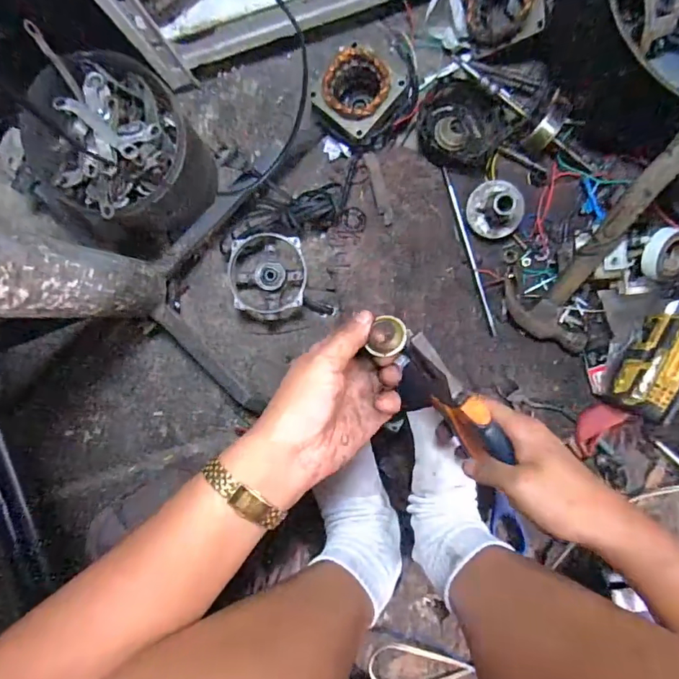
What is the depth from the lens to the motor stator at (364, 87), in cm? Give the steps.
Opposite edges: (381, 57), (333, 129)
Actual size across the view ≈ 9.0 cm
Size in pixels = √((381 − 333)² + (129 − 57)²) = 87 px
Focal length ≈ 470 px
Distance from the camera = focal length × actual size ÷ size in pixels = 470 × 9.0 ÷ 87 = 48.6 cm
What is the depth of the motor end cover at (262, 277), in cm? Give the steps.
Opposite edges: (267, 232), (267, 322)
Actual size across the view ≈ 9.7 cm
Size in pixels = 322 − 232 = 90 px
Distance from the camera = focal length × actual size ÷ size in pixels = 470 × 9.7 ÷ 90 = 50.7 cm
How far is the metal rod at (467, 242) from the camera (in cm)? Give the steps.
Opposite edges: (444, 169), (494, 337)
Actual size across the view ≈ 19.0 cm
Size in pixels = √((494 − 444)² + (337 − 169)²) = 175 px
Distance from the camera = focal length × actual size ÷ size in pixels = 470 × 19.0 ÷ 175 = 51.0 cm
